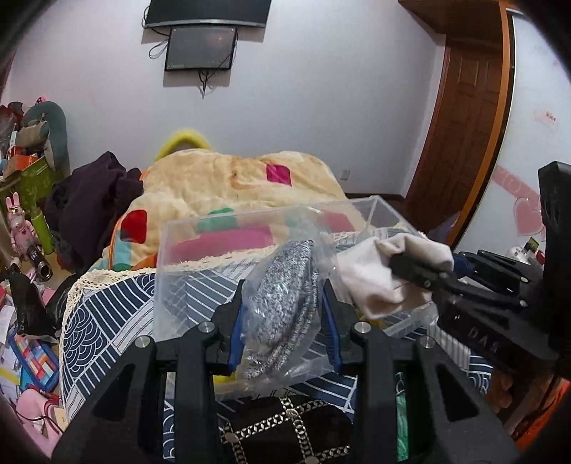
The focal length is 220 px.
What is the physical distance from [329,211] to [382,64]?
72.31 inches

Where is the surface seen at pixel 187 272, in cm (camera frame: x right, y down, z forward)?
(-11.7, 4.9, 23.8)

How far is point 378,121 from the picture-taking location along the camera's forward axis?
5.284 feet

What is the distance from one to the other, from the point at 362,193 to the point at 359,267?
205.9 centimetres

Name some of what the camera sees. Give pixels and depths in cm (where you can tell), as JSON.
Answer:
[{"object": "clear plastic bin", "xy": [171, 271]}, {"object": "clear plastic bag", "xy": [286, 307]}, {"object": "dark purple garment", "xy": [93, 200]}, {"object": "cream blanket", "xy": [228, 182], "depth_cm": 61.5}]

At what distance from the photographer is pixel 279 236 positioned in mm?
254

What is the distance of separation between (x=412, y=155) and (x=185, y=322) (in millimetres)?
2465

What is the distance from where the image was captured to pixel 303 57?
1.123 meters

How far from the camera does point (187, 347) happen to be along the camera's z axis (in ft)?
0.213

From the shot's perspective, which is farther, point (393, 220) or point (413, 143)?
point (413, 143)

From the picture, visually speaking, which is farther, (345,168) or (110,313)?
(345,168)

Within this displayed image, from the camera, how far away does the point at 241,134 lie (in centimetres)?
134.1

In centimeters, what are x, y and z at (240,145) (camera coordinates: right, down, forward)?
(-30.9, -57.9, 138.9)

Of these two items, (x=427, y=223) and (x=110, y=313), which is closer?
(x=110, y=313)

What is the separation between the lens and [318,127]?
1491 millimetres

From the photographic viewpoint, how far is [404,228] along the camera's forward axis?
22.6cm

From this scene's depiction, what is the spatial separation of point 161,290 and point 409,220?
222.2cm

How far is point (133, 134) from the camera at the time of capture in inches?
41.22
